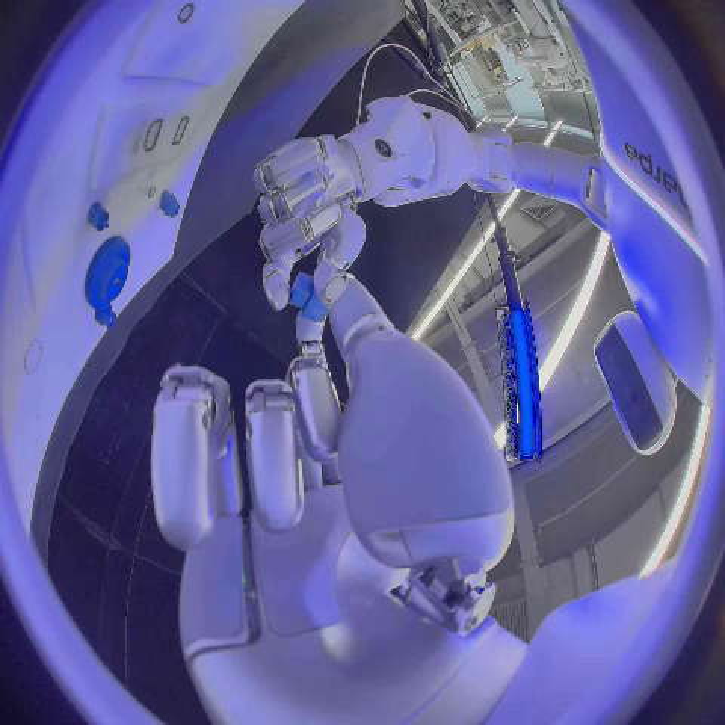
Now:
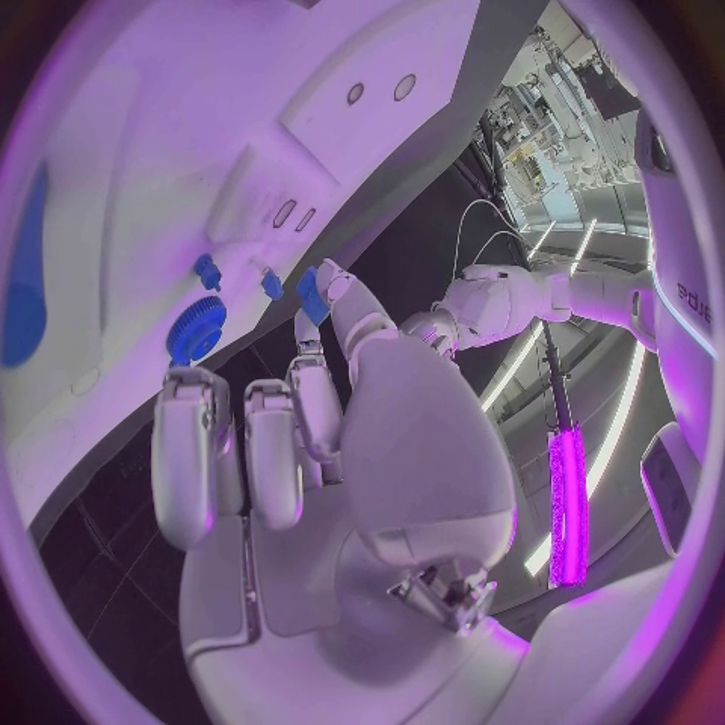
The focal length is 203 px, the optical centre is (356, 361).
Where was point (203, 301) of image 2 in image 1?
[104, 244]
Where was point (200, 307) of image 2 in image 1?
[102, 250]
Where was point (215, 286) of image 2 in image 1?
[104, 224]
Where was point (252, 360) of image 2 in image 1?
[197, 293]
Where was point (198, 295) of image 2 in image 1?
[99, 240]
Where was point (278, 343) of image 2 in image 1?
[219, 267]
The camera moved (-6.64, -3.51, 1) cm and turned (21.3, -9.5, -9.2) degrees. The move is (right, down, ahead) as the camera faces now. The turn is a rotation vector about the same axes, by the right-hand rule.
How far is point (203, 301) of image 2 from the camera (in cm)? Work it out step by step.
Match in image 1: (104, 244)
Lens distortion: too large to triangulate
Depth by eye ≈ 13.8 cm
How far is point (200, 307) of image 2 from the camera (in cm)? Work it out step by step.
Match in image 1: (102, 250)
Lens distortion: too large to triangulate
Depth by eye ≈ 13.5 cm
